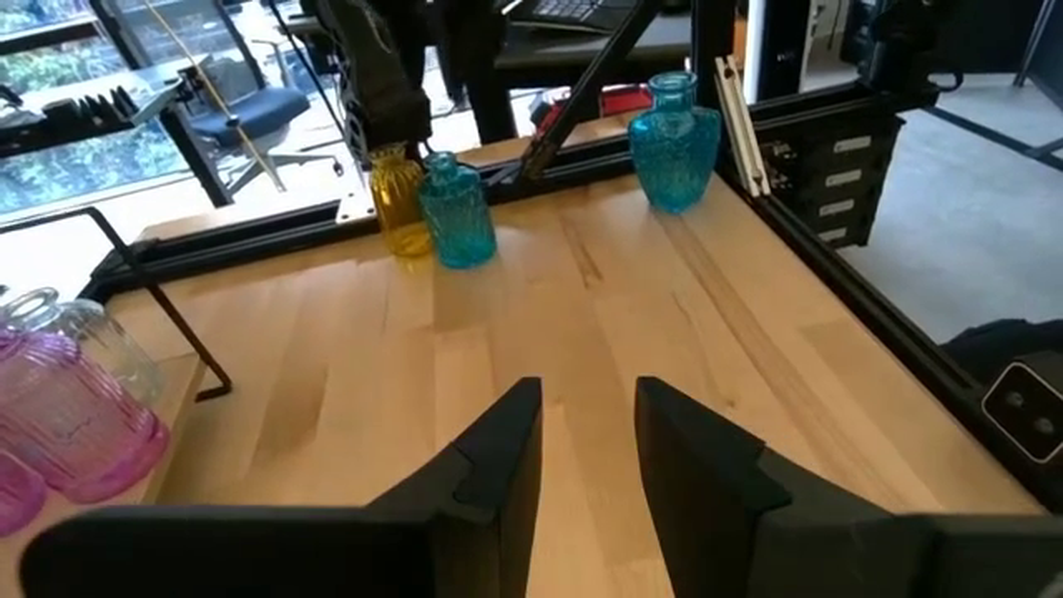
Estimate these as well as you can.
If the camera image were flipped horizontally, on which side of the blue vase located at 673,133 would the pink vase located at 78,431 appear, right or left?
Answer:
right
Taking error as where the robot ended minus where it should be, in image x increasing rightward: if it should be at the blue vase located at 673,133 but ended at the yellow vase located at 396,175, is the error positive or negative?
Answer:
negative
Explaining to a person looking back at the camera: is the yellow vase located at 396,175 on their left or right relative to the pink vase located at 78,431?
Answer:
left
